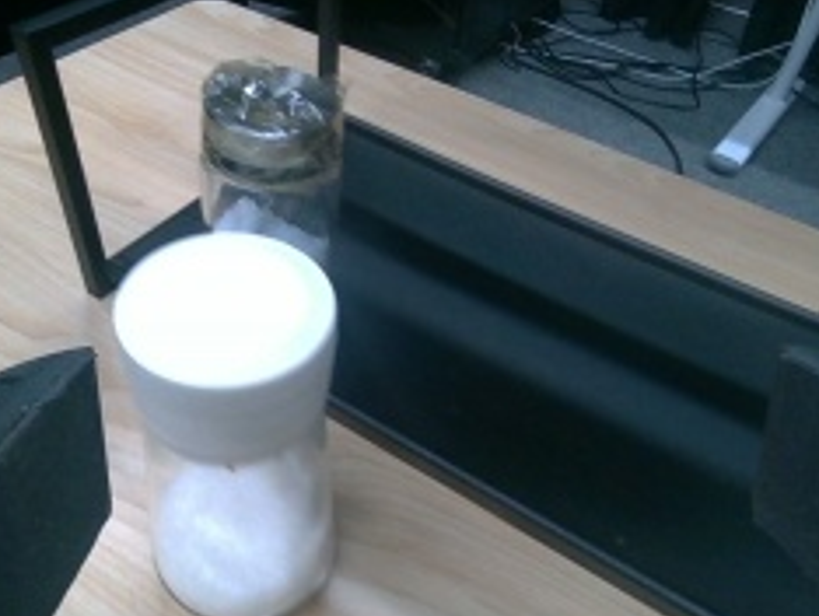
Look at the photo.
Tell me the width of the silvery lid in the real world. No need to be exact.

2 inches

